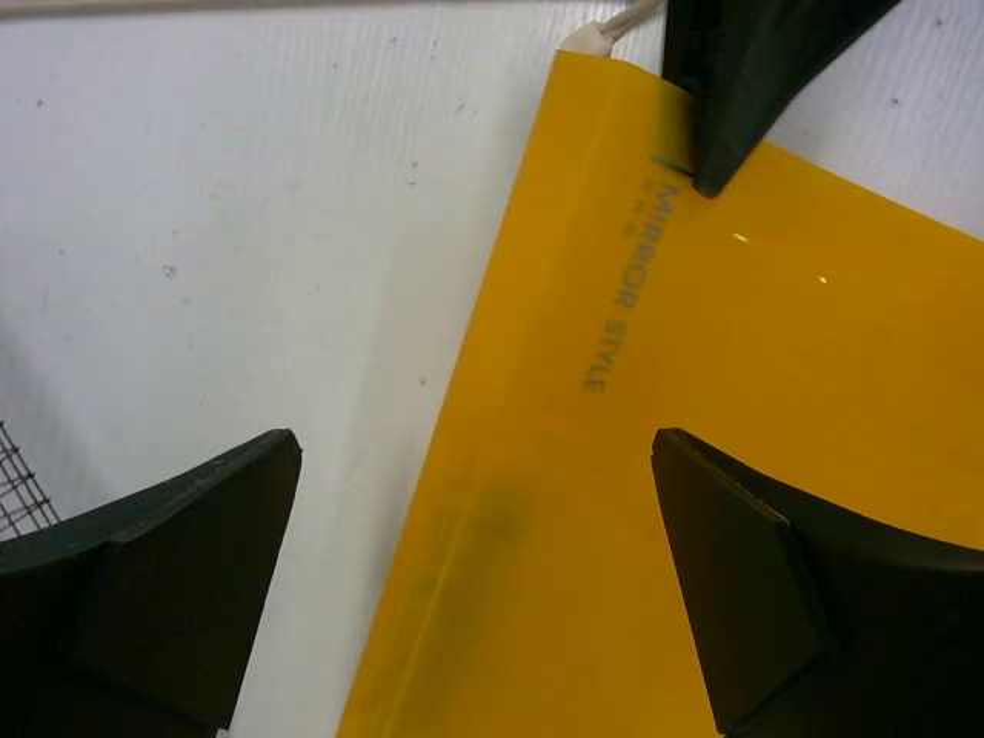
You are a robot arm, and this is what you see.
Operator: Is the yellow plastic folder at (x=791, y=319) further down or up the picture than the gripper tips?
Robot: up
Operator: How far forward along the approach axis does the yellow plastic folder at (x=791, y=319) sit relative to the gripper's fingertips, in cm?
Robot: 3.0
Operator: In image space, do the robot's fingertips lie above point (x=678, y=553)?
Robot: yes
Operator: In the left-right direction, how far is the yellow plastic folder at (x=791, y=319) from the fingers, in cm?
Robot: right by 8.4
